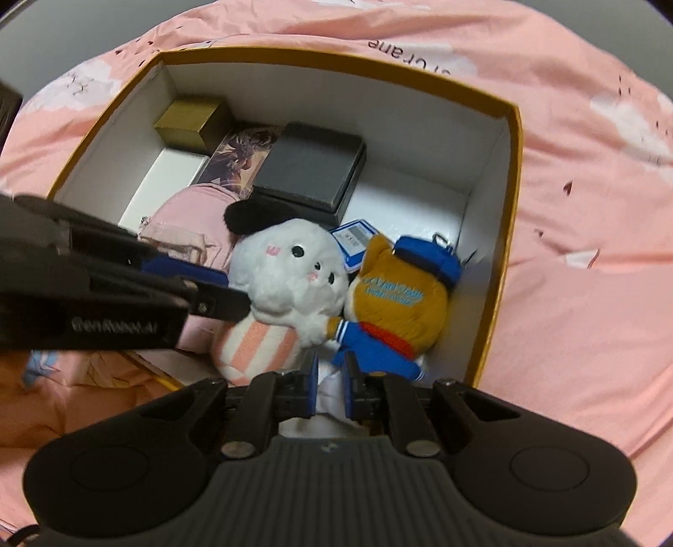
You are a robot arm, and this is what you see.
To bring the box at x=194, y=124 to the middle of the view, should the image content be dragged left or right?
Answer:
right
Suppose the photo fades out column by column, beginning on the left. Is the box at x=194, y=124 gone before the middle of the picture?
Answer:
yes
